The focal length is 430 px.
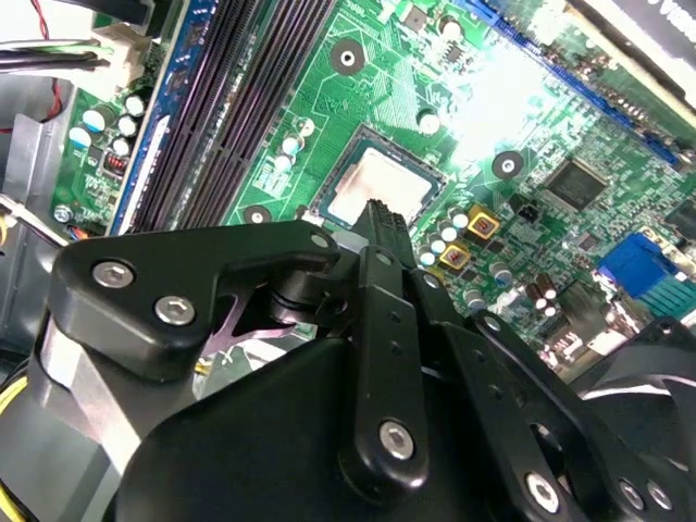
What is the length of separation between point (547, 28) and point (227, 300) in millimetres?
99

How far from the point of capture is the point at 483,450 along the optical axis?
0.238ft

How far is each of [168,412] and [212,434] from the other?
14mm

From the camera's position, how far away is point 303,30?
14.4cm

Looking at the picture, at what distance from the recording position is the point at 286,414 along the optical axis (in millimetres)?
67

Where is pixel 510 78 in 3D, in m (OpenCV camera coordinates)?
(0.059, -0.065, 0.155)

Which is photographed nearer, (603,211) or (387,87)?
(387,87)

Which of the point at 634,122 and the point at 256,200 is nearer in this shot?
the point at 634,122

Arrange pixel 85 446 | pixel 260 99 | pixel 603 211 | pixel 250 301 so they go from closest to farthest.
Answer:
pixel 250 301 → pixel 260 99 → pixel 603 211 → pixel 85 446

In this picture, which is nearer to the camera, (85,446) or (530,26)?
(530,26)

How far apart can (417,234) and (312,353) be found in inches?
4.62

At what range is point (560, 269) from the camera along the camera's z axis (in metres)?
0.200

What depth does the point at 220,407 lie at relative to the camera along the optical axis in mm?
63

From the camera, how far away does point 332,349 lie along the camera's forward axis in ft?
0.280

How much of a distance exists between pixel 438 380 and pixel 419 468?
0.109 feet

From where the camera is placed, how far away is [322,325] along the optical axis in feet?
0.365

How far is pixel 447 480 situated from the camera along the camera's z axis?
0.070m

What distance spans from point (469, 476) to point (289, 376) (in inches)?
1.37

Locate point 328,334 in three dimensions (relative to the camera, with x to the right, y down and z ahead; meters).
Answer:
(-0.004, 0.018, 0.105)

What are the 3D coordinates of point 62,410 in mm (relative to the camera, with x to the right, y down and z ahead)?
(-55, 29, 82)

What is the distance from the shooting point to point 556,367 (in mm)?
222

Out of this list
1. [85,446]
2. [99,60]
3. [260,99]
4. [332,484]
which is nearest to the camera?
[332,484]

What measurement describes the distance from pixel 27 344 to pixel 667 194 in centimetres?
33.7
